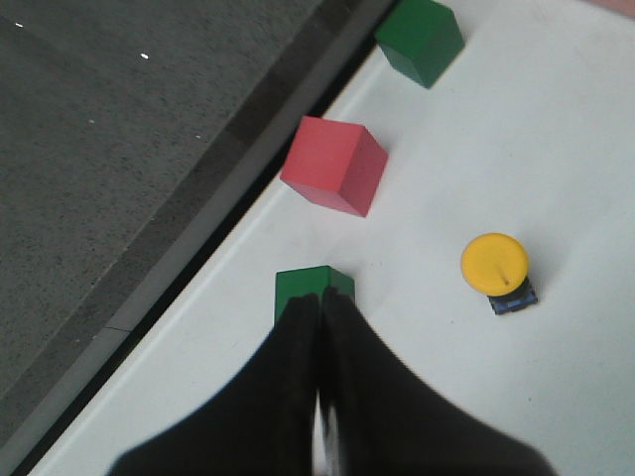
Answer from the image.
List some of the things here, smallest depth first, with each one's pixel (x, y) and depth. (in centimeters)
yellow cylinder: [494, 264]; 28.7 cm
dark blue block: [525, 296]; 32.0 cm
green cube: [300, 282]; 37.7 cm
red cube: [339, 166]; 38.0 cm
green cube: [420, 39]; 39.2 cm

